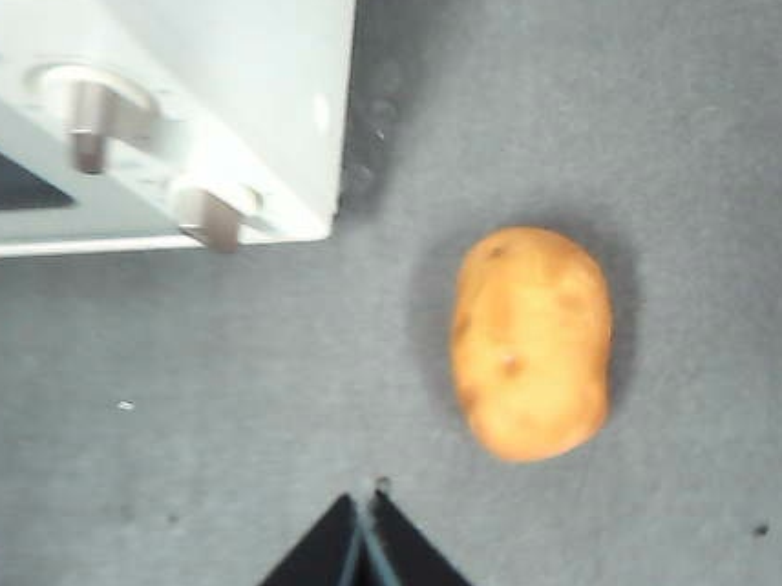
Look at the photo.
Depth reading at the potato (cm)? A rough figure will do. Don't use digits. thirty centimetres
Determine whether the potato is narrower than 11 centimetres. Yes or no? yes
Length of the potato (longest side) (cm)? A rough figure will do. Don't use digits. nine centimetres
